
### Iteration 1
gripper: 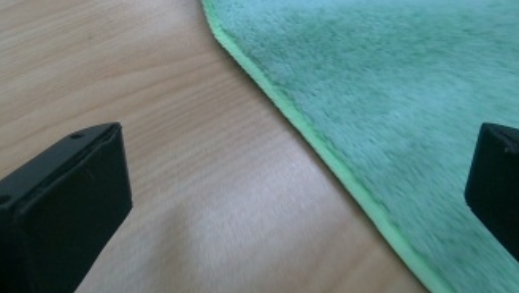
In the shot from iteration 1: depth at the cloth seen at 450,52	0.15 m

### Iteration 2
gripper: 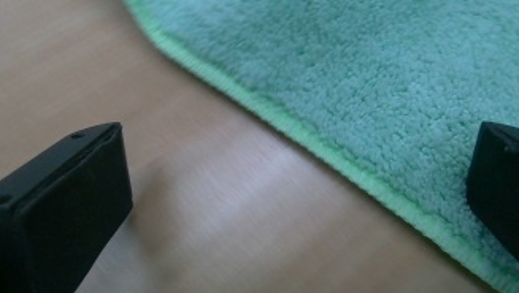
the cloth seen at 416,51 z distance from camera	0.10 m
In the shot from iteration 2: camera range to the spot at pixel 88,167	0.07 m
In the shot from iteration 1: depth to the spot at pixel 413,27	0.16 m

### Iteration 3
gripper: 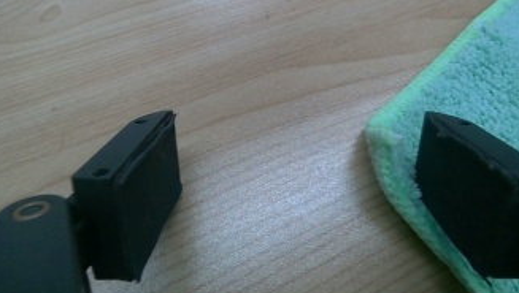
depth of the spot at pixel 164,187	0.08 m
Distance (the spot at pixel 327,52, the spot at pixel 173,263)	0.09 m
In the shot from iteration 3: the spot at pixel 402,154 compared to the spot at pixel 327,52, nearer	The spot at pixel 402,154
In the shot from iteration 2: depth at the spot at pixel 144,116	0.11 m
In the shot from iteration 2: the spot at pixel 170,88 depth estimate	0.11 m
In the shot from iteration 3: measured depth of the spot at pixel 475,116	0.10 m
